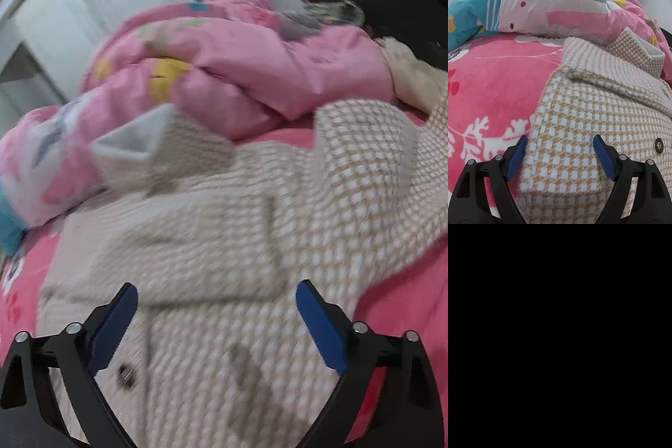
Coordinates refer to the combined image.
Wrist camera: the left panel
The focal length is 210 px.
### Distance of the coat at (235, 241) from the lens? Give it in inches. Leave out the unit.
7.6

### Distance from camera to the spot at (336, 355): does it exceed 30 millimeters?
Yes.

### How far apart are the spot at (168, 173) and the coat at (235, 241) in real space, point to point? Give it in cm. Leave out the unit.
16.6

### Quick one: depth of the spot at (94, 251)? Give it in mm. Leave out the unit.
287

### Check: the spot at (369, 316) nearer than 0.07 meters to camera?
No.

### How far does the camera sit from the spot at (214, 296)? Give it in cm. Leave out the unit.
17.5

